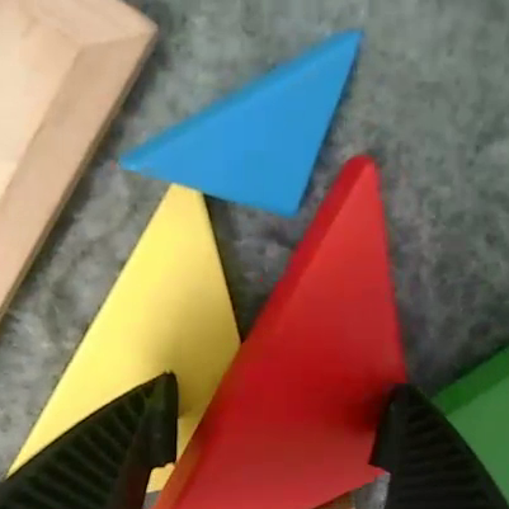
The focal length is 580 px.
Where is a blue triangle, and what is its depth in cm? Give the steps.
Pixel: (258, 125)
Edges: (236, 91), (299, 203)
Size in the image = sqrt((299 - 236)^2 + (203 - 91)^2) = 129 px
True size ≈ 2.3 cm
Depth = focal length * true size / size in the image = 580 * 2.3 / 129 = 10.3 cm
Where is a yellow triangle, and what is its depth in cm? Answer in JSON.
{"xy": [145, 354], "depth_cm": 12.2}
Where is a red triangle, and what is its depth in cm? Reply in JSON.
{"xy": [298, 378], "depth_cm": 11.2}
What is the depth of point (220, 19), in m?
0.106
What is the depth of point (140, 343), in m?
0.121
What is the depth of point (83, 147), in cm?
10.5
